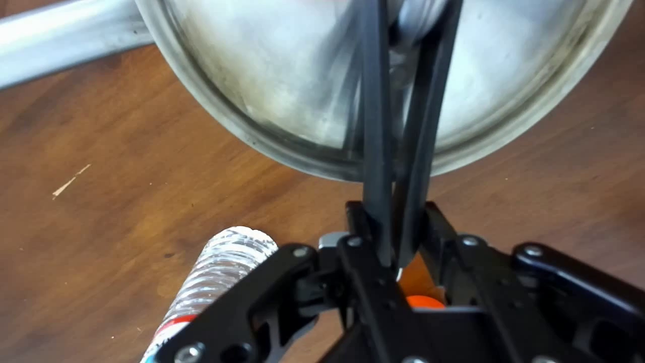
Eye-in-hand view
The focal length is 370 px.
camera range to pixel (217, 133) (inches) ... 10
distance camera to pixel (504, 246) (inches) ... 11
closest to lens, the lidded steel pot at (282, 156) or pixel (73, 163) ... lidded steel pot at (282, 156)
estimated depth of pixel (373, 100) (inches) ... 5
